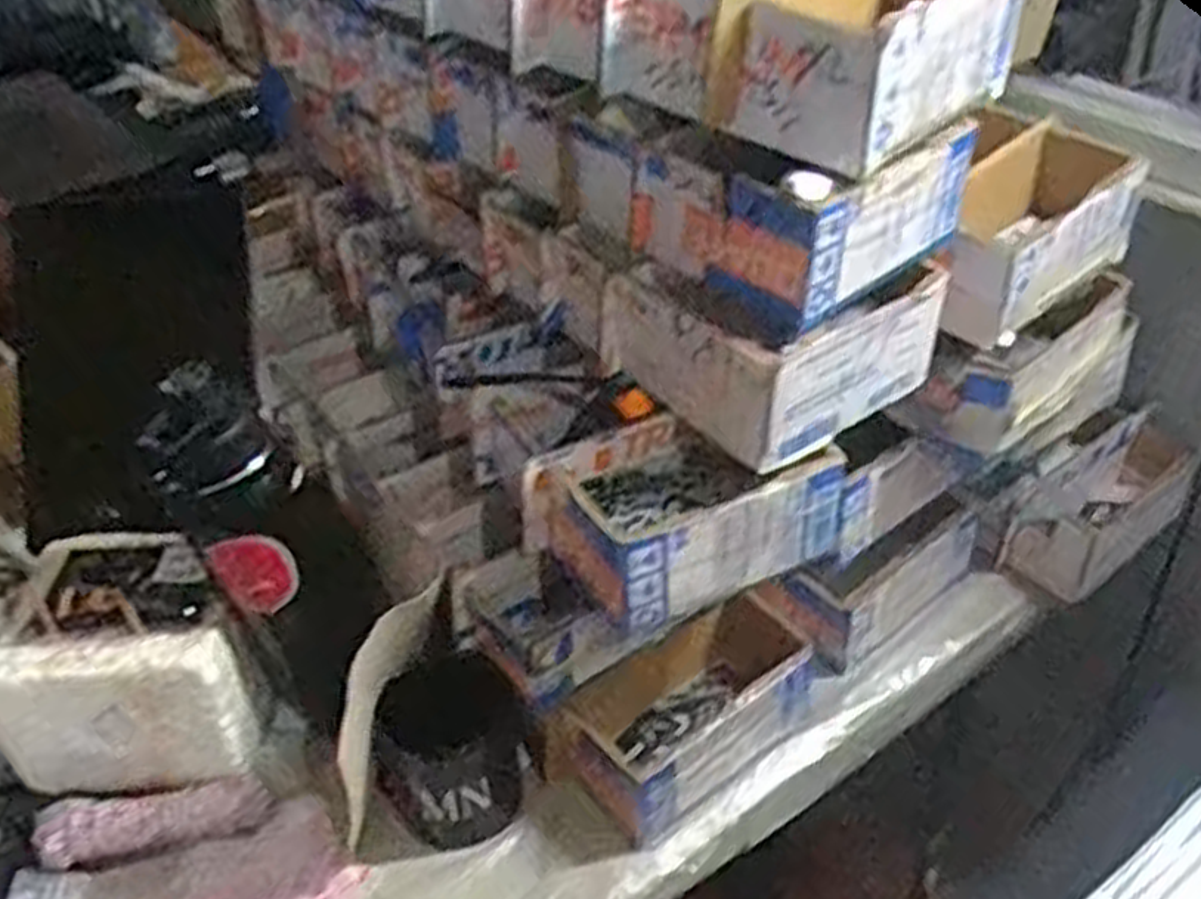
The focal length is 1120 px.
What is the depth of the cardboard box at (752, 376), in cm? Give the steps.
Edge pixels: (605, 342), (936, 340)
Real size ≈ 20.2 cm
Size in the image = √((936 - 605)² + (342 - 340)²) = 331 px
Distance from the camera = focal length · real size / size in the image = 1120 · 20.2 / 331 = 68.4 cm
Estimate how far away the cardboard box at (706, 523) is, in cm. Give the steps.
Edge pixels: (567, 570), (841, 451)
Real size ≈ 17.7 cm
Size in the image = √((841 - 567)² + (570 - 451)²) = 299 px
Distance from the camera = focal length · real size / size in the image = 1120 · 17.7 / 299 = 66.3 cm
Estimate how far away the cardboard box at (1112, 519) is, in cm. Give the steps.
Edge pixels: (1018, 582), (1179, 439)
Real size ≈ 17.2 cm
Size in the image = √((1179 - 1018)² + (582 - 439)²) = 215 px
Distance from the camera = focal length · real size / size in the image = 1120 · 17.2 / 215 = 89.6 cm
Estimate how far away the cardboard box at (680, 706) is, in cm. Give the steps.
Edge pixels: (587, 792), (790, 626)
Real size ≈ 17.4 cm
Size in the image = √((790 - 587)² + (792 - 626)²) = 262 px
Distance from the camera = focal length · real size / size in the image = 1120 · 17.4 / 262 = 74.4 cm
